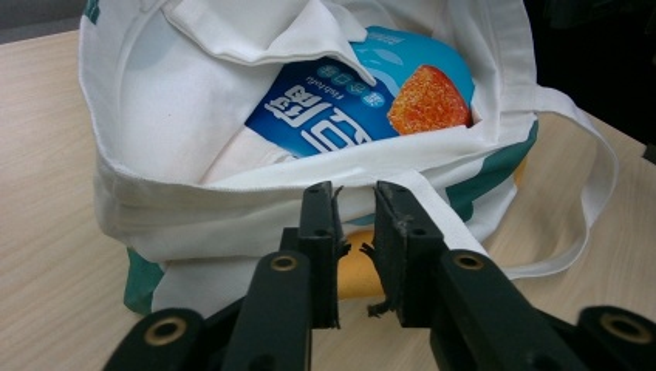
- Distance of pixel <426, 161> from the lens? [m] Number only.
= 0.215
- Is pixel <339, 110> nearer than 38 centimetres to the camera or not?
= yep
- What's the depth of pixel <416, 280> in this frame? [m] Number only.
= 0.077
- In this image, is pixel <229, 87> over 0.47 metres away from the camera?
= nope
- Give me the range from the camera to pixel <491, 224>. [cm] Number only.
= 23.9
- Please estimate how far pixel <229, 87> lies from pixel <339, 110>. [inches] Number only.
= 2.9
